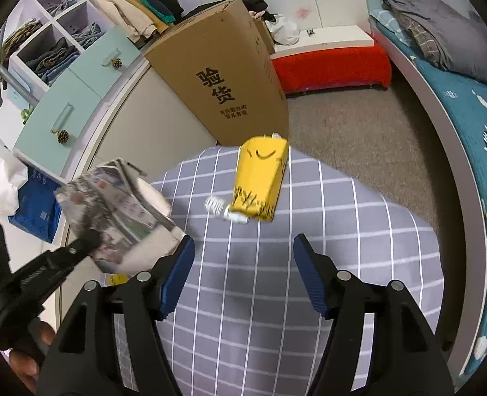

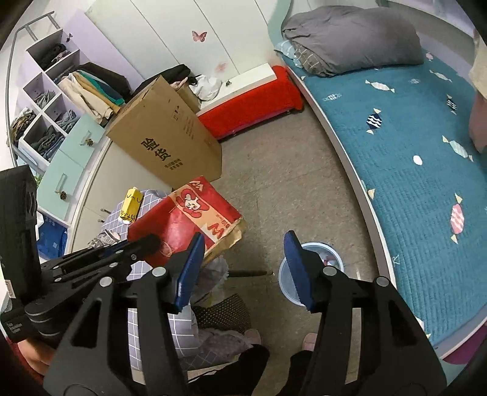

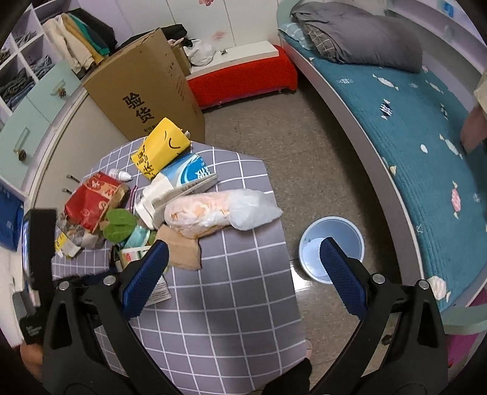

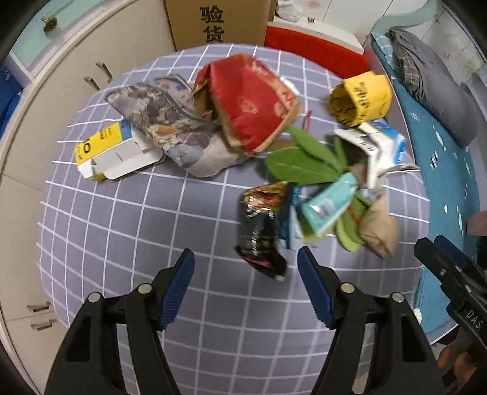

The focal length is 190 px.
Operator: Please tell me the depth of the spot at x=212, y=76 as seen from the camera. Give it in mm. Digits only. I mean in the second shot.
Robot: 1424
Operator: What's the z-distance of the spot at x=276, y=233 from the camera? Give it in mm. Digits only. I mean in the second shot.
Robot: 1018
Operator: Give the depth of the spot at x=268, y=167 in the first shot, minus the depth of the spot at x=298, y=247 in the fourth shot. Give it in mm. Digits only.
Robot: 41
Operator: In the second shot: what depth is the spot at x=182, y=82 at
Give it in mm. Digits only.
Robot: 1211
